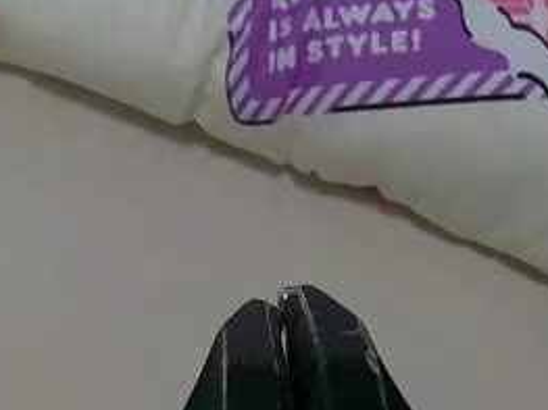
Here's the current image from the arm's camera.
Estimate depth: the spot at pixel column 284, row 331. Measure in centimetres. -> approximately 9.9 centimetres
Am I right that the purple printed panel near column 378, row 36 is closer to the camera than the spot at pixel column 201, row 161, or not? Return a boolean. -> true
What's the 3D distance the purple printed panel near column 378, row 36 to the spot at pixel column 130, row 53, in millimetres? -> approximately 117 millimetres
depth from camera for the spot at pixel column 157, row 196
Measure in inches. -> approximately 16.8 inches
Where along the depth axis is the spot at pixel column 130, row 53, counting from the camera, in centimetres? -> approximately 40.1 centimetres
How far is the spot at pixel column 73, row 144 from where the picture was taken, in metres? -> approximately 0.436 metres
